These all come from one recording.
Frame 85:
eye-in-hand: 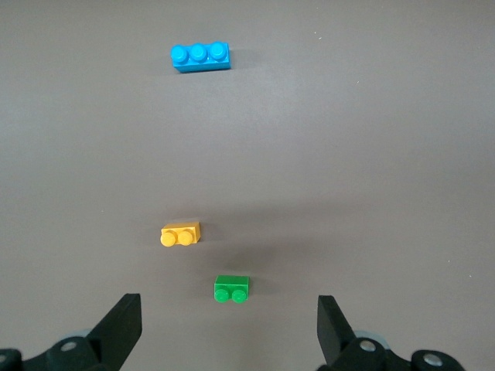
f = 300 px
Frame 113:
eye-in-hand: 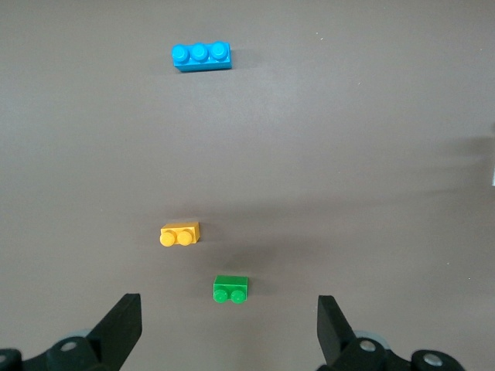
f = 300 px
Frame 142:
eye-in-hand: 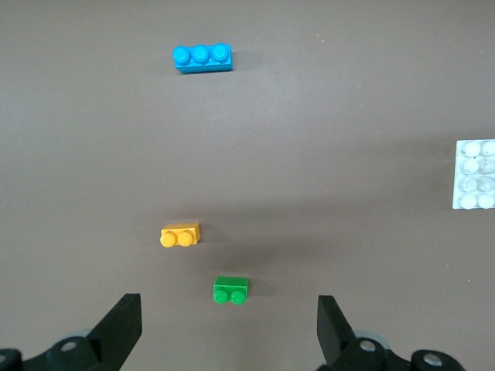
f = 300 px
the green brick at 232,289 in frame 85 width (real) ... 2.5 inches
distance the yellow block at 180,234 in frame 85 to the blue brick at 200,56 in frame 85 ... 11.9 inches
